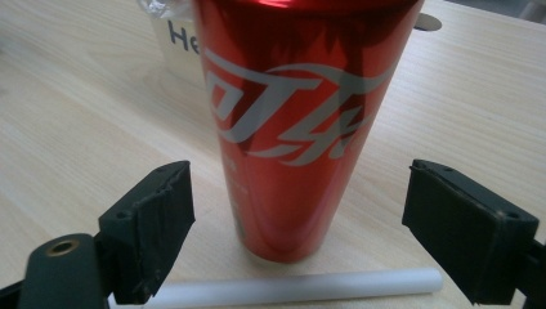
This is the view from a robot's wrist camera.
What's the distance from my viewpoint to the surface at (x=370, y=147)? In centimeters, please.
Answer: 21.3 cm
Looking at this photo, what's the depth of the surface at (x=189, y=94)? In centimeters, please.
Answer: 24.5 cm
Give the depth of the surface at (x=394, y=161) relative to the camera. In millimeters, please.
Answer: 205 mm
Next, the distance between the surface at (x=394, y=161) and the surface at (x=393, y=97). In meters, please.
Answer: 0.075 m
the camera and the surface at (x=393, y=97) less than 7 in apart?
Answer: no
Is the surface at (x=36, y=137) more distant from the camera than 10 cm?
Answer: yes
